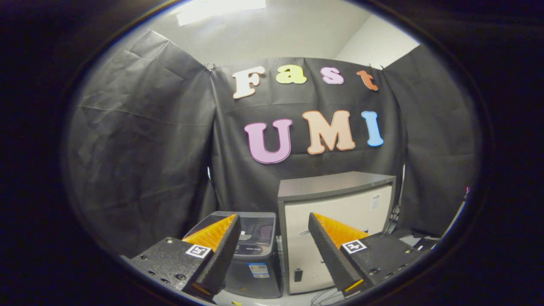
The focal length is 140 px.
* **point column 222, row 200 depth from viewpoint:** 76 cm.
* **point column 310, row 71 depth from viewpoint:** 72 cm.
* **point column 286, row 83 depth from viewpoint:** 73 cm.
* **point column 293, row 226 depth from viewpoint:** 31 cm.
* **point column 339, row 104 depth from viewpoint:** 71 cm.
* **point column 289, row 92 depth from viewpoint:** 75 cm.
